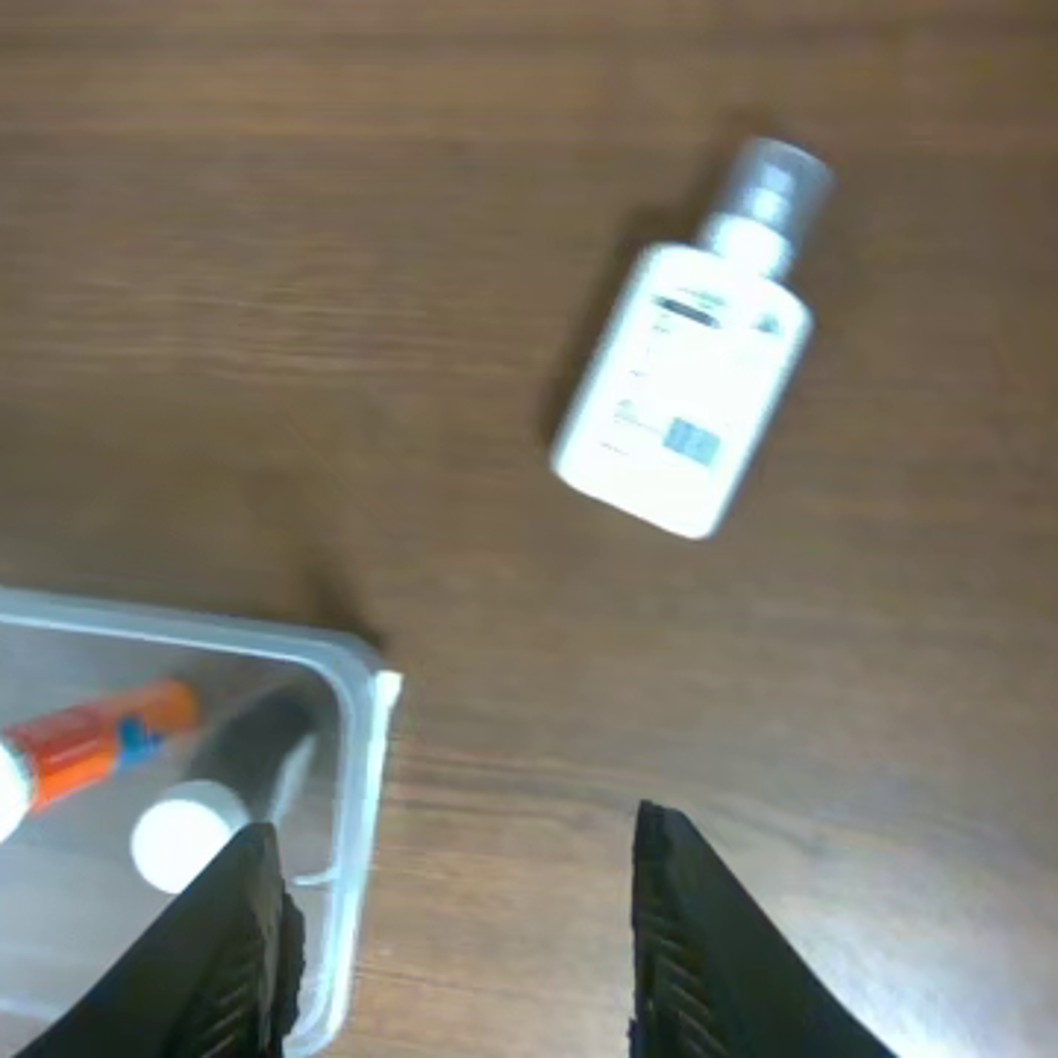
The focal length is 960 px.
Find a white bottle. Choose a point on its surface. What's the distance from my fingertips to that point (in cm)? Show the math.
Where the fingertips would meet: pixel (415, 876), depth: about 9.5 cm
White bottle: pixel (703, 339), depth: about 34.3 cm
Forward = object depth - fingertip depth = 34.3 - 9.5 = 24.8 cm
Right of the fingertips: about 10.3 cm
Down from the fingertips: about -10.2 cm
Distance = sqrt(forward^2 + right^2 + down^2) = sqrt(24.8^2 + 10.3^2 + (-10.2)^2) = 28.7 cm
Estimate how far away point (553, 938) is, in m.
0.387
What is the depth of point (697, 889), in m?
0.077
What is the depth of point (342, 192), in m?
0.393
